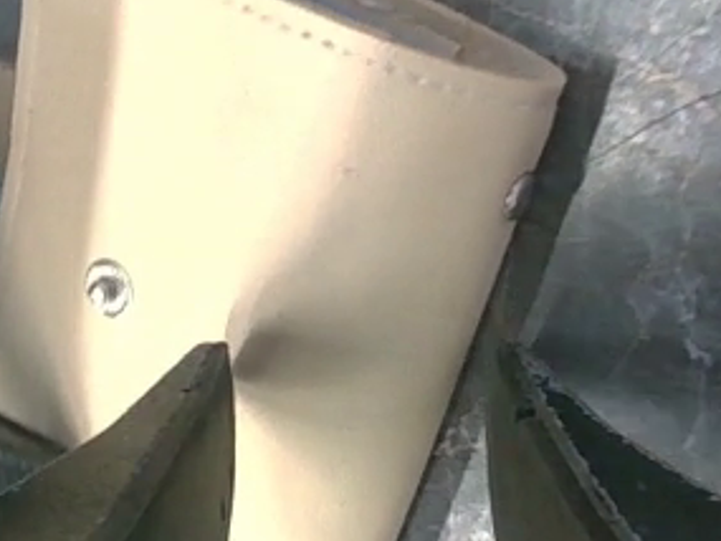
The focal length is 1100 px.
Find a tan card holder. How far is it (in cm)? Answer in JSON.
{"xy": [284, 130], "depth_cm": 13.7}
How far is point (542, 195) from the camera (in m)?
0.146
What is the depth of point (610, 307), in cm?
14.4
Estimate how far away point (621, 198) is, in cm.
13.9
